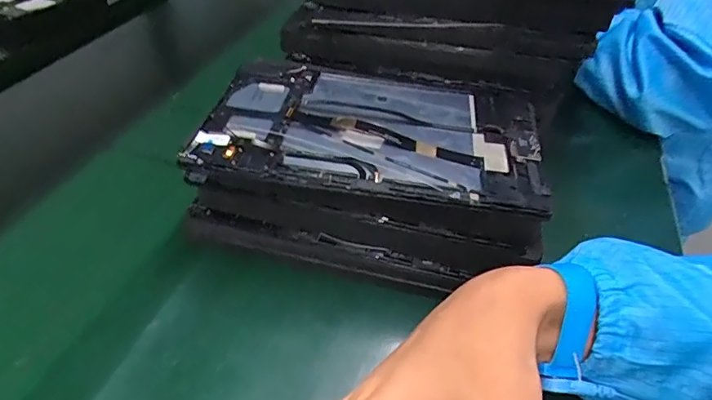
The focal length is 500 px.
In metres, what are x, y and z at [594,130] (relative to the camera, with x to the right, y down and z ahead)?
(0.267, -0.078, 0.563)

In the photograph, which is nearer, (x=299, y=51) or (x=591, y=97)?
(x=299, y=51)

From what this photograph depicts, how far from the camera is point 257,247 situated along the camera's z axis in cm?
37.0

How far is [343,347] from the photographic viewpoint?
0.330 m

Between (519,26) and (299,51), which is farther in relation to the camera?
(299,51)

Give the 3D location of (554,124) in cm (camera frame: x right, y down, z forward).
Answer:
(23.2, -8.8, 58.7)

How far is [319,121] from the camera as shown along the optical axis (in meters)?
0.374

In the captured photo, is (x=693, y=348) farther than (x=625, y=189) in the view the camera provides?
No

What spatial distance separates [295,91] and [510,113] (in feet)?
0.564

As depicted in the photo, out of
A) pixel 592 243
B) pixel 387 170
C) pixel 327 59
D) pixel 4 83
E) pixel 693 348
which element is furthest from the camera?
pixel 4 83

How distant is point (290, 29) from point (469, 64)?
158mm

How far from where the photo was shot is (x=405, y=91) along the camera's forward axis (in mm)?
421

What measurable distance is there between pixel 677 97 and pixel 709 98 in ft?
0.104

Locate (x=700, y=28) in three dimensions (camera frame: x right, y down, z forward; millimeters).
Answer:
(311, -155, 452)

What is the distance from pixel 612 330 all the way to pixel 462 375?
0.089 meters

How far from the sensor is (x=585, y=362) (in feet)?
0.851

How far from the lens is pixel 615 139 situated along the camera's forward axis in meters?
0.550

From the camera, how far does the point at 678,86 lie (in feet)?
1.526

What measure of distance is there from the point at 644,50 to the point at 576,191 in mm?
198

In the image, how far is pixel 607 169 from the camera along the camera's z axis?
57.6cm

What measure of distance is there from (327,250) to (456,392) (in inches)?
6.57

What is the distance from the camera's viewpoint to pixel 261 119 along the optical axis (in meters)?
0.366

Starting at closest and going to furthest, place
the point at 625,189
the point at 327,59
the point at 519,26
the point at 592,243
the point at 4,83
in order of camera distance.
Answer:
1. the point at 592,243
2. the point at 519,26
3. the point at 327,59
4. the point at 625,189
5. the point at 4,83
